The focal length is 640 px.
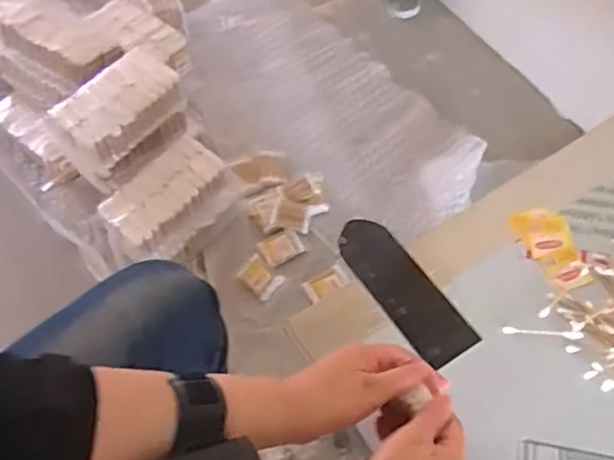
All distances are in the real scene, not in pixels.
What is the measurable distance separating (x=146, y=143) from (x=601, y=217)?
31.91 inches

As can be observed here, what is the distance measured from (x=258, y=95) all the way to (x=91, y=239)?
1.455ft

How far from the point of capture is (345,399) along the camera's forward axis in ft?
1.592

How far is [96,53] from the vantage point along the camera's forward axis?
1.199m

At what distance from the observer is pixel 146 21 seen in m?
1.278

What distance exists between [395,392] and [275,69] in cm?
99.5

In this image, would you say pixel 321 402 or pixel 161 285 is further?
pixel 161 285

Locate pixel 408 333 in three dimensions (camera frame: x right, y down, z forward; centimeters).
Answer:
(9.9, 10.0, 61.8)

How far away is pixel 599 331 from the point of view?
60.1 cm

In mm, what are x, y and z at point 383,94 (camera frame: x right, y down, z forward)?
(159, -282, 1335)

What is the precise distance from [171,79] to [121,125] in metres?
0.120

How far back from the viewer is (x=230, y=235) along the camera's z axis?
45.91 inches

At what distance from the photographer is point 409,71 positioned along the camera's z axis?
136.0 centimetres

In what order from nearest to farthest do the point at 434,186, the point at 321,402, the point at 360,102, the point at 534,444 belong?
the point at 321,402 → the point at 534,444 → the point at 434,186 → the point at 360,102

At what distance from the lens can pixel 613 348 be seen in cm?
58.9

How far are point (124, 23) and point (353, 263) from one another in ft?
2.783

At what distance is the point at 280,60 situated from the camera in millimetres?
1380

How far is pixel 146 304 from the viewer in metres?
0.634

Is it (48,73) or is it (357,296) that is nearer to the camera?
(357,296)

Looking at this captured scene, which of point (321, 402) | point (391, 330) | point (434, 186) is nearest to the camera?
point (321, 402)

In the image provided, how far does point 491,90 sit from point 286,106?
41.7cm

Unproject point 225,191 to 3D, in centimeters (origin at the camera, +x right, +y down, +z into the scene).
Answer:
(-14.1, -6.6, 112.4)

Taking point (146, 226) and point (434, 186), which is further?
point (434, 186)
